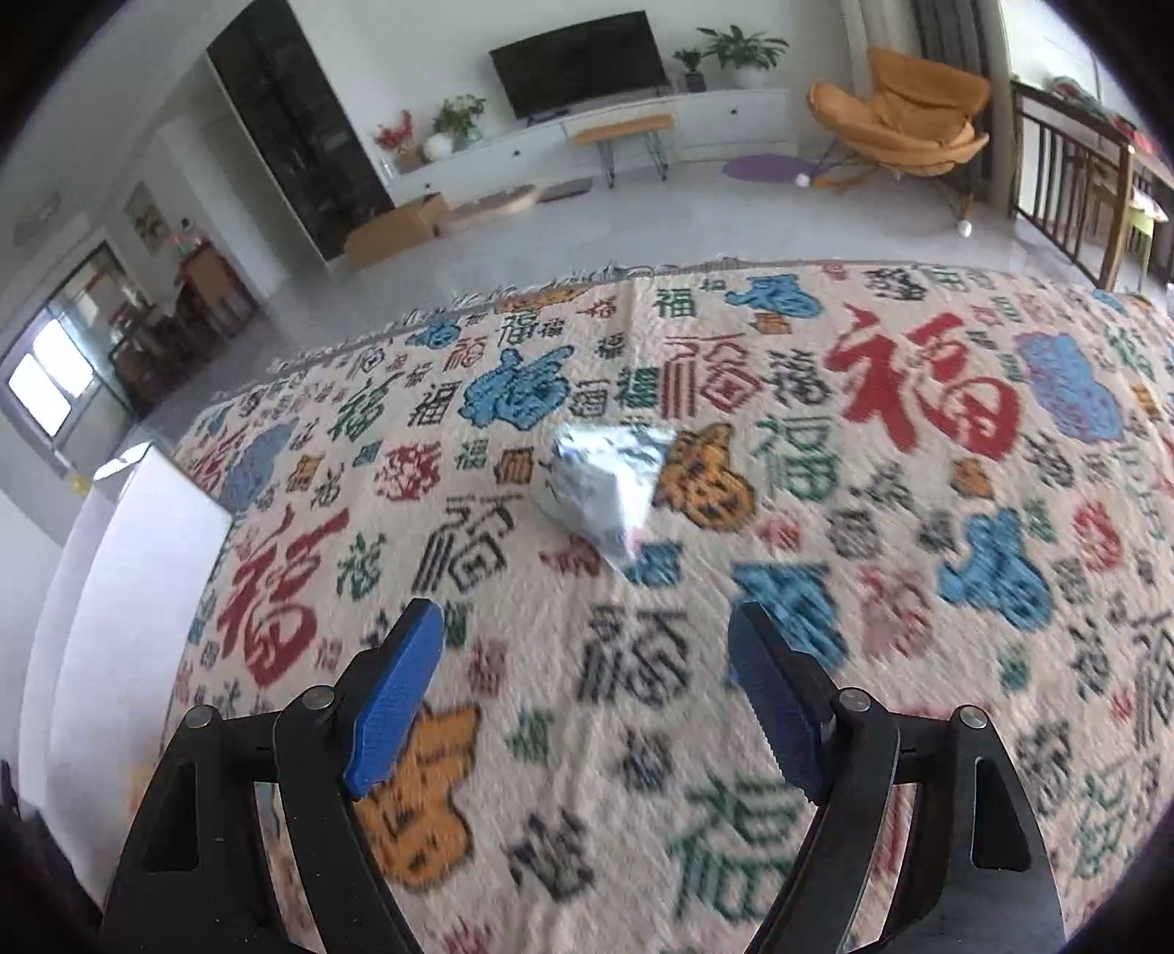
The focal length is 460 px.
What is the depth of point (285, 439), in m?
0.339
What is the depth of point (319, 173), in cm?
210.1
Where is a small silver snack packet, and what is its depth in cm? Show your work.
Location: (606, 492)
Opposite edges: (549, 465), (652, 501)
Apparent span = √((652 − 549)² + (501 − 465)²) = 109 px
True span ≈ 4.3 cm
Depth = focal length × true span / apparent span = 460 × 4.3 / 109 = 18.1 cm
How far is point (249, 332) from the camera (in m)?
2.711
